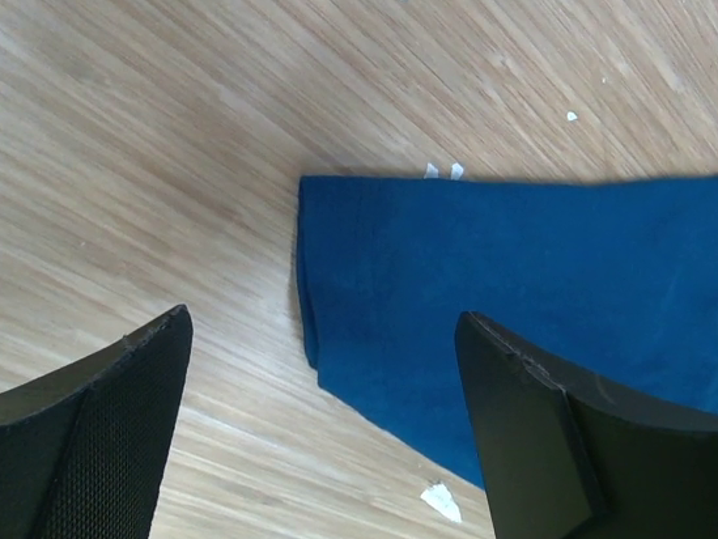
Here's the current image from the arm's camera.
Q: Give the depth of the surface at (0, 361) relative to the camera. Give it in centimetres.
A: 15.8 centimetres
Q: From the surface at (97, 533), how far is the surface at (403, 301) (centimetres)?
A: 13.2 centimetres
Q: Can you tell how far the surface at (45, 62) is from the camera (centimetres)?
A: 13.4 centimetres
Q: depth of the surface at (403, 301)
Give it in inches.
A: 7.9 inches
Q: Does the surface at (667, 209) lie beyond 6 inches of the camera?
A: Yes
